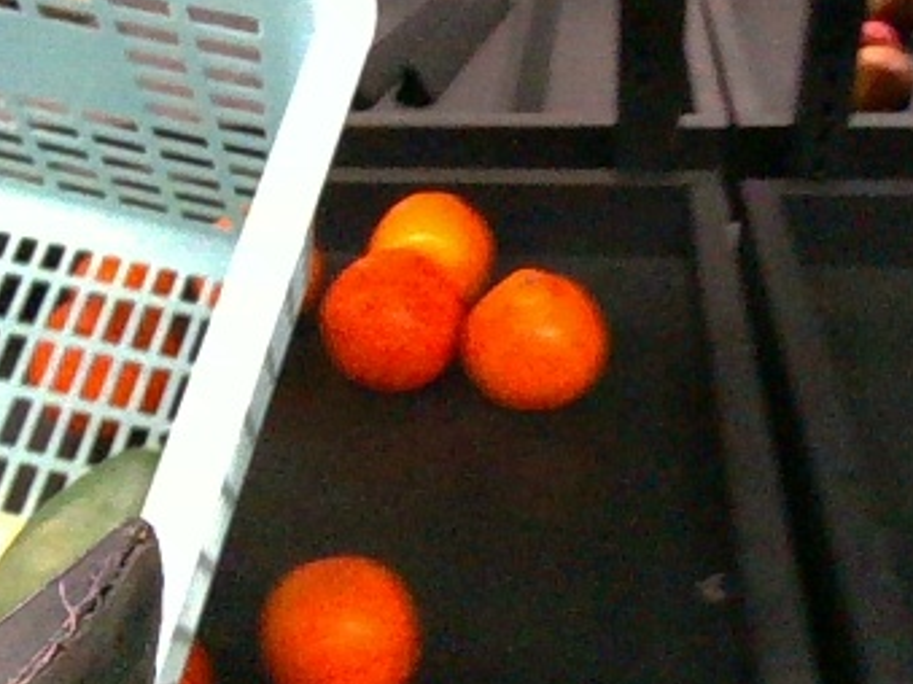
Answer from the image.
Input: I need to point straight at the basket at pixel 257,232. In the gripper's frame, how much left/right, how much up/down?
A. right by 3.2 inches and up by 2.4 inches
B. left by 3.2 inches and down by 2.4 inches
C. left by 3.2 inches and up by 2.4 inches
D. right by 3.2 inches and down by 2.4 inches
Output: B
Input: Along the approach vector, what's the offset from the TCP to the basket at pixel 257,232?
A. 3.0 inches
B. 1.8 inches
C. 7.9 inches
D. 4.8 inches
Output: C
